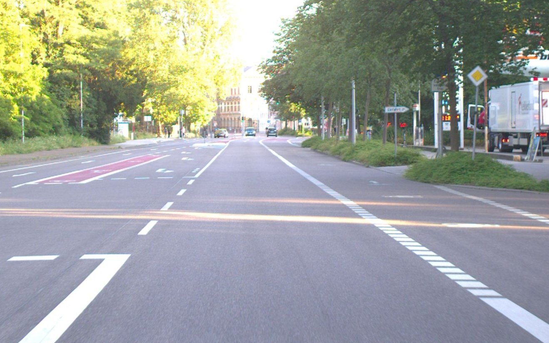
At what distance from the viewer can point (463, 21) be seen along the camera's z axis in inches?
1642

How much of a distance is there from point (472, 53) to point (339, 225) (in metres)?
18.3

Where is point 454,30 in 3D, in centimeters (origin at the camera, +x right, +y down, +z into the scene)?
(503, -392, 3974)

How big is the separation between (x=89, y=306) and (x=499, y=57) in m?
27.8

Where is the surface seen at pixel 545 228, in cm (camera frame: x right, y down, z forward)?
(415, 86, 2195)

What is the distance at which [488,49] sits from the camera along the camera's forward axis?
43.6 meters

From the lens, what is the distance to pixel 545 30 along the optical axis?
41781 mm

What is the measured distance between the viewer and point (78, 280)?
14.0 metres

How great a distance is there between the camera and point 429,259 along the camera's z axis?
54.3 feet

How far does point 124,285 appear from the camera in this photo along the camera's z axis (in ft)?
44.7

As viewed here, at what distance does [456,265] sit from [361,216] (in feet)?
26.9

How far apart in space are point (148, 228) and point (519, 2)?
909 inches

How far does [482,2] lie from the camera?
3908 centimetres

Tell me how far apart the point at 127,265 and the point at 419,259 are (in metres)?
3.43

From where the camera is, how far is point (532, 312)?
39.2ft

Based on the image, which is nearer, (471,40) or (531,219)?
(531,219)

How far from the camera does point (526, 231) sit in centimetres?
2103

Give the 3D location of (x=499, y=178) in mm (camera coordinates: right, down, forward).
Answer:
(5694, 166, 36143)

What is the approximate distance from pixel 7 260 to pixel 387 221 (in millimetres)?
8422
